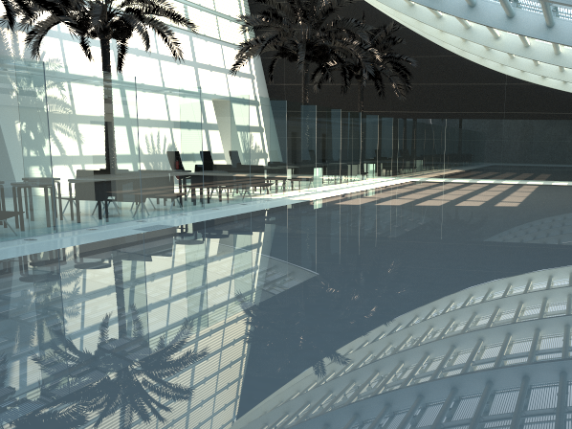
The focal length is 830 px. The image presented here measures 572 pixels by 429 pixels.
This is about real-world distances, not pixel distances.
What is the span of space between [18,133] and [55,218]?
1533 millimetres

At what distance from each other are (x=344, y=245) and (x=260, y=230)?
2.66 meters

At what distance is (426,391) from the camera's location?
520 centimetres

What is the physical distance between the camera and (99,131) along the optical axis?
15455 millimetres

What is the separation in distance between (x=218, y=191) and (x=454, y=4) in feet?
23.7

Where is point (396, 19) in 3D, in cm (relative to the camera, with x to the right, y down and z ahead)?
(507, -868, 3968)

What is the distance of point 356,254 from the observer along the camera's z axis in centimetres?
1206

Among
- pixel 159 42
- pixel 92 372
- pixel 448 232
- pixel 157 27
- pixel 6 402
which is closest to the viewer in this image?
pixel 6 402

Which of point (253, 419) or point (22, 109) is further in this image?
point (22, 109)

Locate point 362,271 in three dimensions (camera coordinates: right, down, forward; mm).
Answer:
(941, 698, 10387)

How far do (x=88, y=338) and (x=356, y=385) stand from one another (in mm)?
2468

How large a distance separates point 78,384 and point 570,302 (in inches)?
202

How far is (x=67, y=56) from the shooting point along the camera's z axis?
2673 centimetres

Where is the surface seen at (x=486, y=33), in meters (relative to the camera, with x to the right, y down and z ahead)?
(6.19, -5.51, 26.60)

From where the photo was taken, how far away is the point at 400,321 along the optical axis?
24.2ft

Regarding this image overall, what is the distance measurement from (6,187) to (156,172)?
15.3ft

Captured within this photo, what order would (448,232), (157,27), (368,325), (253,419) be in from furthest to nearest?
(157,27), (448,232), (368,325), (253,419)

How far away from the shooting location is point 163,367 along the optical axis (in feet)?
19.2

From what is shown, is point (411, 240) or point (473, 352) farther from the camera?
point (411, 240)

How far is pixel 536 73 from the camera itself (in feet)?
105

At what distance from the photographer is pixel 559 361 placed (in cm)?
592

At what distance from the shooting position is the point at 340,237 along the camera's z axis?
565 inches

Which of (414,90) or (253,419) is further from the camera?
(414,90)
